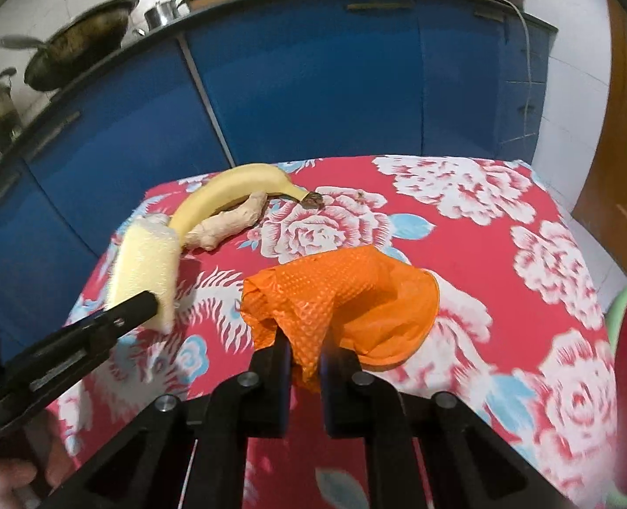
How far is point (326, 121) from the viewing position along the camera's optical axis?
1.647ft

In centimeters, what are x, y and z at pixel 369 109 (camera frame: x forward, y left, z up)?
(51.0, -12.2, 31.1)

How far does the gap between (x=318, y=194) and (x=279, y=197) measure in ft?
0.17

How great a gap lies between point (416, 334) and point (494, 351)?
0.199 feet

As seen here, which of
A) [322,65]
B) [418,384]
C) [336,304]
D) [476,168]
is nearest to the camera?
[336,304]

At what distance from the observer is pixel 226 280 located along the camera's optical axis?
0.22 metres

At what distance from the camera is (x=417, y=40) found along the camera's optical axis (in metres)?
0.42

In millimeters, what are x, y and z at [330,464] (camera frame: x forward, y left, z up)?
(116, -11, -116)

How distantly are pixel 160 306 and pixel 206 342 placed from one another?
1.72 inches

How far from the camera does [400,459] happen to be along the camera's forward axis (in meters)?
0.05

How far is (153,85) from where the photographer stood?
0.33 meters

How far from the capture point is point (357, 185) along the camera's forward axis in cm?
26.8

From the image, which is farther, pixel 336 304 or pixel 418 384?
pixel 418 384

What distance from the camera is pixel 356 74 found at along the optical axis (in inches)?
17.56

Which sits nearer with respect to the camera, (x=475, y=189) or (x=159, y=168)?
(x=475, y=189)

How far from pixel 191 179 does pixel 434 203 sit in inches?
12.98

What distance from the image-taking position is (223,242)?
0.823 feet

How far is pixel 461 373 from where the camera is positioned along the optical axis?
5.26 inches

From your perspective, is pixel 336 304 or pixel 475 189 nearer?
pixel 336 304

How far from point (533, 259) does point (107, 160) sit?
62.3cm

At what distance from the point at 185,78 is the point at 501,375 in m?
0.54

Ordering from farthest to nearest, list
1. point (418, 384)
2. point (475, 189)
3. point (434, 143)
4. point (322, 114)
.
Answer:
point (434, 143), point (322, 114), point (475, 189), point (418, 384)

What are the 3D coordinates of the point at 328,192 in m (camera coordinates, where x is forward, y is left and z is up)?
(0.267, -0.015, 0.063)
